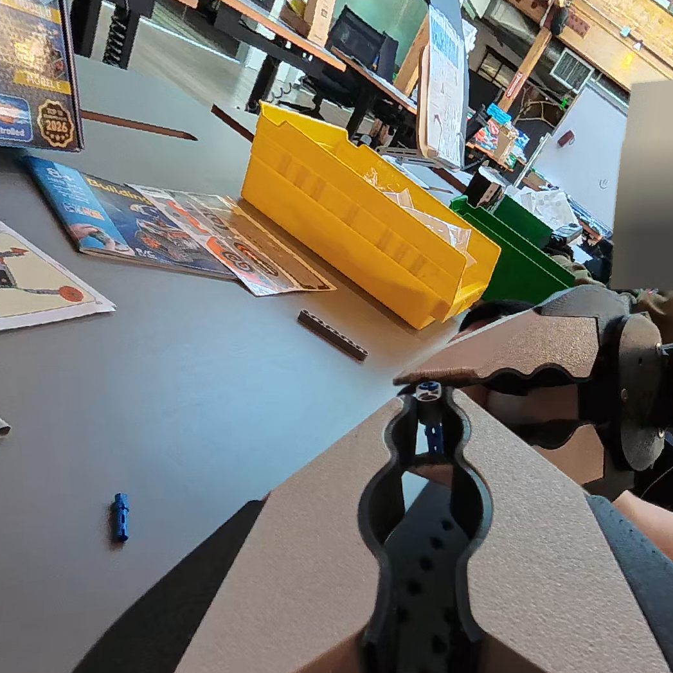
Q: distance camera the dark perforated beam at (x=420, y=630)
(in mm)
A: ~224 mm
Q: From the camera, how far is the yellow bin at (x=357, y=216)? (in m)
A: ~0.618 m
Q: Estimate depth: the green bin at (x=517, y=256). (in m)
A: ~0.889 m
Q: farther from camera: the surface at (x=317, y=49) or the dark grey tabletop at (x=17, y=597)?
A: The surface at (x=317, y=49)
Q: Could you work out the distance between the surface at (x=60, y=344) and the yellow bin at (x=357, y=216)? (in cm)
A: ~36.9 cm
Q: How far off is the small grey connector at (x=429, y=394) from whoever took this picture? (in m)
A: ~0.135 m
